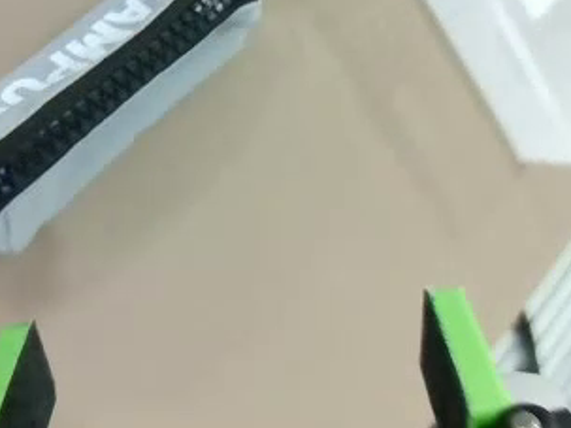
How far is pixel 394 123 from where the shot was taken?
502 millimetres

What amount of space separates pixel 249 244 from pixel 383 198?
0.366 feet

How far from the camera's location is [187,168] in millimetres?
425

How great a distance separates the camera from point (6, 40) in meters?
0.37

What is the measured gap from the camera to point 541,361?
781 millimetres

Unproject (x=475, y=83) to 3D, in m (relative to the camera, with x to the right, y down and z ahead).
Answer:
(0.159, -0.102, 0.542)

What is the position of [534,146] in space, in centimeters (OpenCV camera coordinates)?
(20.7, -5.1, 53.9)

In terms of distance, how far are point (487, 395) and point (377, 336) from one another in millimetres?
400

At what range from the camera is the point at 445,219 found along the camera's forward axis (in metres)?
0.53

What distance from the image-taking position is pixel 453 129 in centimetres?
53.0

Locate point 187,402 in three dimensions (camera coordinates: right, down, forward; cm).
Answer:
(-6.0, 12.3, 43.0)

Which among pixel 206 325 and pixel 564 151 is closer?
pixel 206 325

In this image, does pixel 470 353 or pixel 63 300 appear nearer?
pixel 470 353

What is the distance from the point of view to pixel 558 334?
0.80 metres

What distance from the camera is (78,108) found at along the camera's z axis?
11.77 inches

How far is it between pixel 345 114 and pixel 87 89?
0.23 metres

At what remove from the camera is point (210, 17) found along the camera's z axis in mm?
328

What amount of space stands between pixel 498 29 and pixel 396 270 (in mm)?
191

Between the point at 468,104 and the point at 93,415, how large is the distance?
1.201 feet

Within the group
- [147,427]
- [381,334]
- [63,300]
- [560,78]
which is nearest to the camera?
[63,300]

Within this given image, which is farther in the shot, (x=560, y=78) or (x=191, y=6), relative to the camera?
(x=560, y=78)

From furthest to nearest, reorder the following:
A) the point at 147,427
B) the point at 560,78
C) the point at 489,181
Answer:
the point at 560,78
the point at 489,181
the point at 147,427

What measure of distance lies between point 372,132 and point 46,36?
9.40 inches
